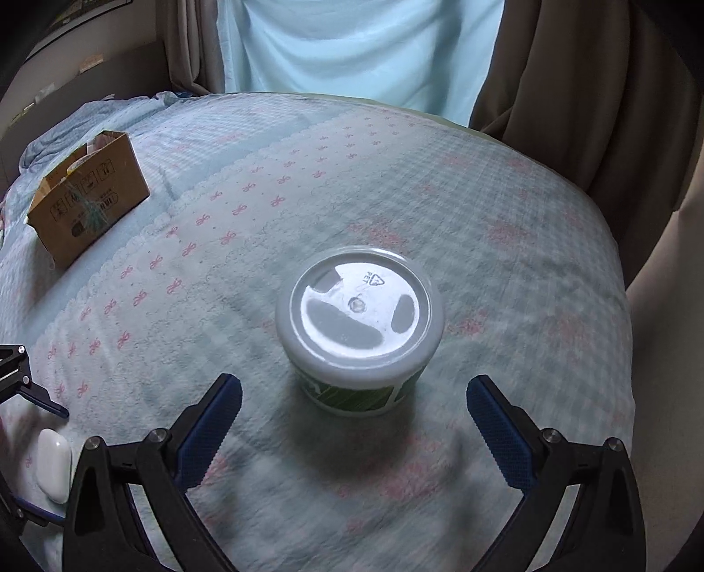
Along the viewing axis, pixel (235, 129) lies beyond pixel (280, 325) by 27.6 centimetres.
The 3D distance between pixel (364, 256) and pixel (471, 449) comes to 10.8 centimetres.
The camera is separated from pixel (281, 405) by 12.7 centimetres.
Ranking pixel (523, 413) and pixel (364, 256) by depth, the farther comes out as pixel (364, 256).
